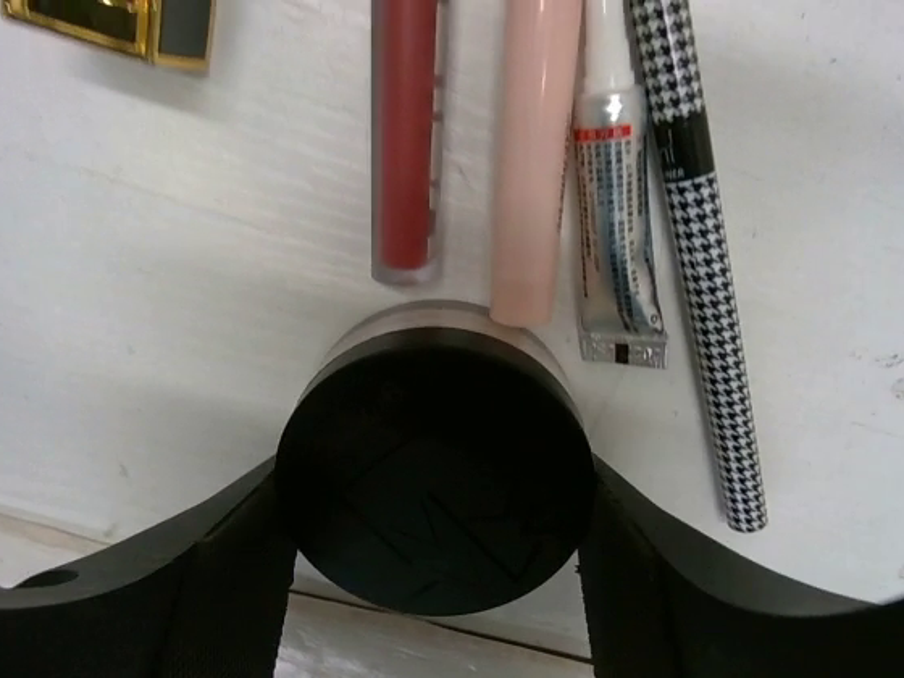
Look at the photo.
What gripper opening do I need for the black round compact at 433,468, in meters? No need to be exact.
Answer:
approximately 0.06 meters
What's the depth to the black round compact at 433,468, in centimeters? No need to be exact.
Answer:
approximately 12 centimeters
